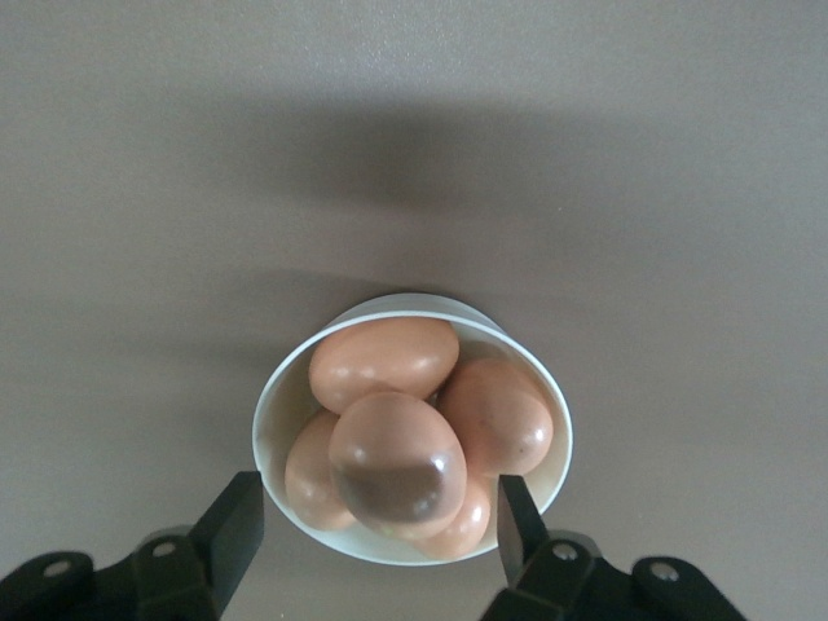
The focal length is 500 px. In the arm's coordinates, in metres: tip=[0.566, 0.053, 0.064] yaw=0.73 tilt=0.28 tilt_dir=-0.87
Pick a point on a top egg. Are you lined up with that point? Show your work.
Top egg: at (393, 463)
Spot straight below the gripper: (384, 494)
Error right in the picture ≈ 0.004 m
Error up in the picture ≈ 0.018 m
Picture right, in the arm's axes = (cos(yaw), sin(yaw)) = (cos(0.73), sin(0.73)) = (0.745, 0.667)
Picture up, in the arm's axes = (-sin(yaw), cos(yaw)) = (-0.667, 0.745)
Move = error right × picture right + error up × picture up = 0.004 × (0.745, 0.667) + 0.018 × (-0.667, 0.745) = (-0.009, 0.016) m
Target = tip + move = (0.566, 0.053) + (-0.009, 0.016) = (0.557, 0.069) m
Distance to move = √((-0.009)² + 0.016²) = 0.018 m
Lined up (within 0.02 m)? 0.018 < 0.02, so yes
